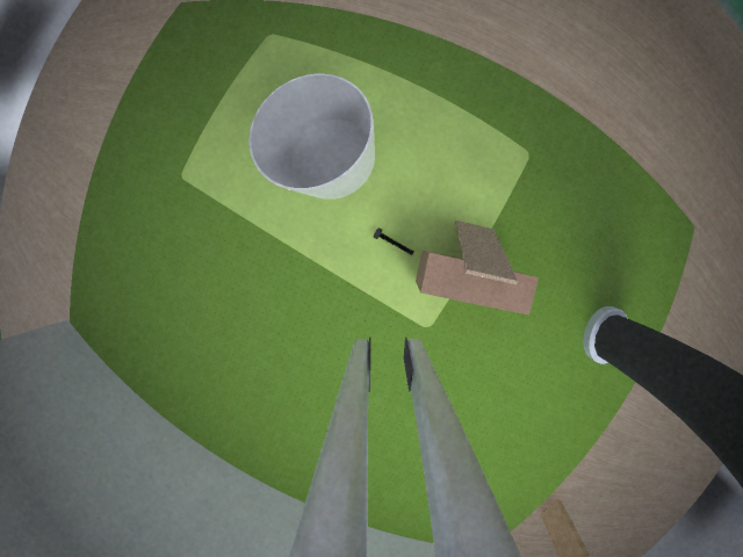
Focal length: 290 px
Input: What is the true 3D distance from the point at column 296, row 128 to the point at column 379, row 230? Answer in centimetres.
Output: roughly 17.5 centimeters
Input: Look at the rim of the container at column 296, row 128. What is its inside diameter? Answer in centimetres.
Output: roughly 12.5 centimeters
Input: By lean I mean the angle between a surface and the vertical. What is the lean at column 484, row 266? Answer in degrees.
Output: roughly 27°
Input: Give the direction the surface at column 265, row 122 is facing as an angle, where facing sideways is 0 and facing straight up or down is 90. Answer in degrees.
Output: roughly 3°
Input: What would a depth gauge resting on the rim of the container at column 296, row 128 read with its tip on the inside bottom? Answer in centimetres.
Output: roughly 10.7 centimeters
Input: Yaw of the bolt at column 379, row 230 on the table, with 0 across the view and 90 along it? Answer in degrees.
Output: roughly 29°
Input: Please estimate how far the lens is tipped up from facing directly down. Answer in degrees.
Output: roughly 9°
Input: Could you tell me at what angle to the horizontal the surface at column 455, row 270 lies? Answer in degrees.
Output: roughly 0°
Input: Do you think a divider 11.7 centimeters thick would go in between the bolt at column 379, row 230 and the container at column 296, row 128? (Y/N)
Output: N
